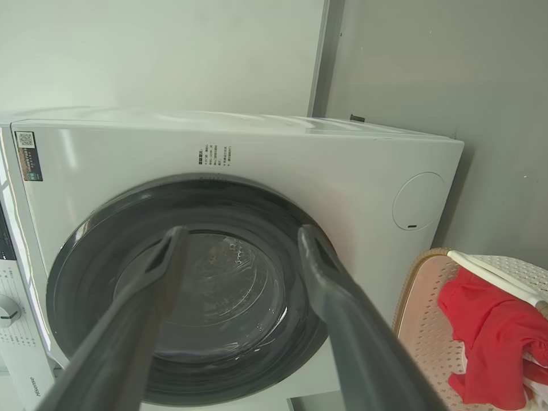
> Determine whether the point at (129, 187) is positioned at a distance of less than 0.22 m from the camera. (Y/N)
N
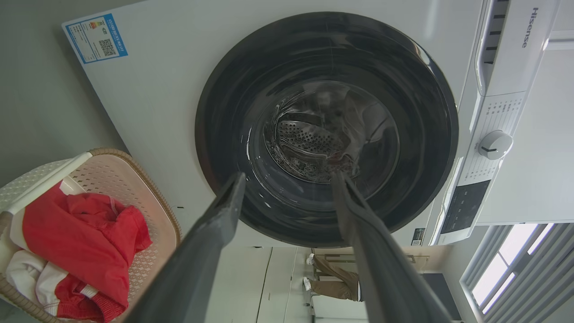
> Determine whether the point at (240, 115) is positioned at a distance of less than 0.7 m from the camera. (Y/N)
Y
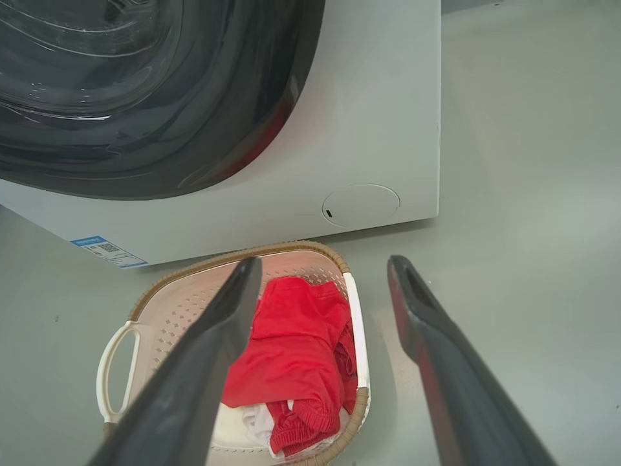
> Determine whether the point at (514, 85) is positioned at a distance of less than 1 m from the camera. (Y/N)
Y
